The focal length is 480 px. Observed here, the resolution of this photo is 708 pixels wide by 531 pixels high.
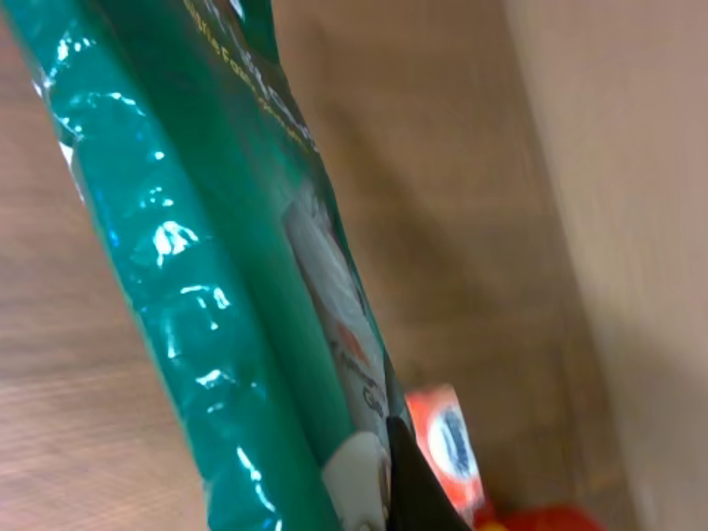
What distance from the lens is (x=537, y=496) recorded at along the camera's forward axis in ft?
0.942

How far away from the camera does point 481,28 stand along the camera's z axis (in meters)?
0.351

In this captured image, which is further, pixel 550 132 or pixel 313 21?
pixel 550 132

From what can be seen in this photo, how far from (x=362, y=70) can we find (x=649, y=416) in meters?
0.293

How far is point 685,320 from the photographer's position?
282mm

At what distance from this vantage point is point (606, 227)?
31.8 centimetres

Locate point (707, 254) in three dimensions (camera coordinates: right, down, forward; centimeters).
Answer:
(20.3, -0.6, 26.7)

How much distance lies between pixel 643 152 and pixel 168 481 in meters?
0.317

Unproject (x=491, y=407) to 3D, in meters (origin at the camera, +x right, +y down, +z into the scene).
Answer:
(0.083, 0.086, 0.286)

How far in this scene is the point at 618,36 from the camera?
288mm

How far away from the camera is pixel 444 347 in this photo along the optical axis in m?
0.281

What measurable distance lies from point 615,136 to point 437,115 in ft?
0.378

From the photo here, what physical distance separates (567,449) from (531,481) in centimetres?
3.6

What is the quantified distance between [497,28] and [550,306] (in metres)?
0.212

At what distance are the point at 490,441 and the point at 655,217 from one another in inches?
6.74

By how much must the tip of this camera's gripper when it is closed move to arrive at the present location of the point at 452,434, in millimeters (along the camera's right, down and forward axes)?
(52, 59, 168)

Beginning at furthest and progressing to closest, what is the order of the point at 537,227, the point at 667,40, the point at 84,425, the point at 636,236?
the point at 537,227 > the point at 636,236 > the point at 667,40 > the point at 84,425

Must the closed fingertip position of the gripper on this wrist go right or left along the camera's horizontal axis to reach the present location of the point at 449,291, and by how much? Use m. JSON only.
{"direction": "right", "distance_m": 0.056}

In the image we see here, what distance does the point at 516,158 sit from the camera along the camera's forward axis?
0.339 m

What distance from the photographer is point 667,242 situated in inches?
11.25

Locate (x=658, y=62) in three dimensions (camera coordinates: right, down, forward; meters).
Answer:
(0.178, -0.119, 0.272)

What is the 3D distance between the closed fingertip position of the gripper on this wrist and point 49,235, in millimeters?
182

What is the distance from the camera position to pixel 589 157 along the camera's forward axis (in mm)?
320

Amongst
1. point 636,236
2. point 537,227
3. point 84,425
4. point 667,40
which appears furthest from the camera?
point 537,227

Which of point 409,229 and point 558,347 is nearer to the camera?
point 409,229

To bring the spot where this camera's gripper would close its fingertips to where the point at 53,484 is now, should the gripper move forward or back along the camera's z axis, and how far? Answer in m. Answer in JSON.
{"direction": "forward", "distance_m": 0.097}

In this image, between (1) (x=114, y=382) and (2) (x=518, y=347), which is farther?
(2) (x=518, y=347)
